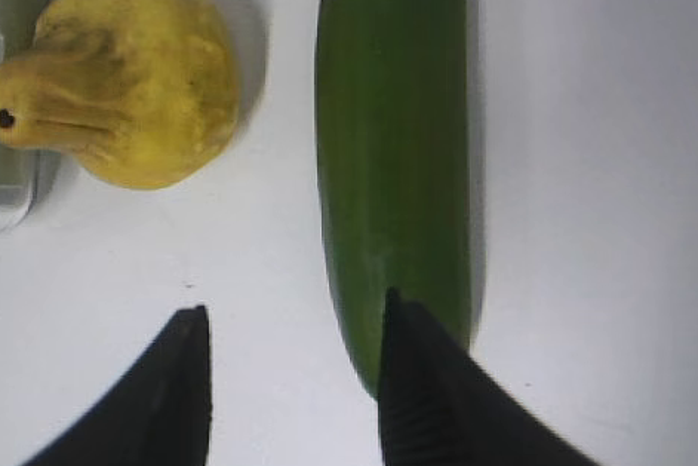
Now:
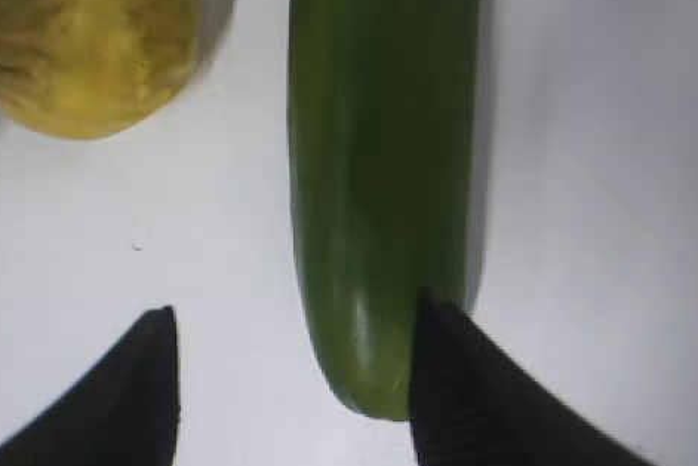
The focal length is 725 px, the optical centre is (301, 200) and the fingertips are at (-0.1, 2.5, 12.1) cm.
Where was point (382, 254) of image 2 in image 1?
[402, 264]
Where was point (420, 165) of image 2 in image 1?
[429, 190]
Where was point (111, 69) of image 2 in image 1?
[176, 127]
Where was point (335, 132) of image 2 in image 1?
[360, 166]
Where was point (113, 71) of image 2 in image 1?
[177, 130]
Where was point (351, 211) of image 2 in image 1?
[375, 231]
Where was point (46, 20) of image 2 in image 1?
[127, 90]
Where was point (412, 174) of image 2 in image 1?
[423, 197]
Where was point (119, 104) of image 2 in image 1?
[180, 157]
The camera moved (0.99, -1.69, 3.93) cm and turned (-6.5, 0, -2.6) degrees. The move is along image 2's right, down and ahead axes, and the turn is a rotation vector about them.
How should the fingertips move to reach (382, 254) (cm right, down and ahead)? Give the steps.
In image 1: (402, 264)
Lens distortion: small
Without the rotation = (402, 264) rotated by (6.5, 0, 2.6) degrees = (400, 186)
Parallax in y = 186 - 254 = -68 px
Pixels from centre = 186 - 200 = -14 px
Depth = (focal length × move down - pixels from centre × move ahead) / parallax = (725 × (-1.69) - (-14) × 3.93) / (-68) = (-1225.25 - (-55.02)) / (-68) = -1170.23 / (-68) = 17.2 cm
Right of the camera = (x - centre x) × depth / focal length = (382 - 301) × 17.2 / 725 = 1.9 cm
Down from the camera = (y - centre y) × depth / focal length = (254 - 200) × 17.2 / 725 = 1.3 cm
From the fingertips = (right, down, depth) - fingertips = (1.9, 1.3, 17.2) - (-0.1, 2.5, 12.1) = (2.0, -1.2, 5.1) cm
Between the fingers? no
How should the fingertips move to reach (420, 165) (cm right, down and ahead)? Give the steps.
In image 1: (429, 190)
Lens distortion: small
Without the rotation = (429, 190) rotated by (6.5, 0, 2.6) degrees = (432, 113)
Parallax in y = 113 - 165 = -52 px
Pixels from centre = 113 - 200 = -87 px
Depth = (focal length × move down - pixels from centre × move ahead) / parallax = (725 × (-1.69) - (-87) × 3.93) / (-52) = (-1225.25 - (-341.91)) / (-52) = -883.34 / (-52) = 17.0 cm
Right of the camera = (x - centre x) × depth / focal length = (420 - 301) × 17.0 / 725 = 2.8 cm
Down from the camera = (y - centre y) × depth / focal length = (165 - 200) × 17.0 / 725 = -0.8 cm
From the fingertips = (right, down, depth) - fingertips = (2.8, -0.8, 17.0) - (-0.1, 2.5, 12.1) = (2.9, -3.3, 4.9) cm
Between the fingers? no
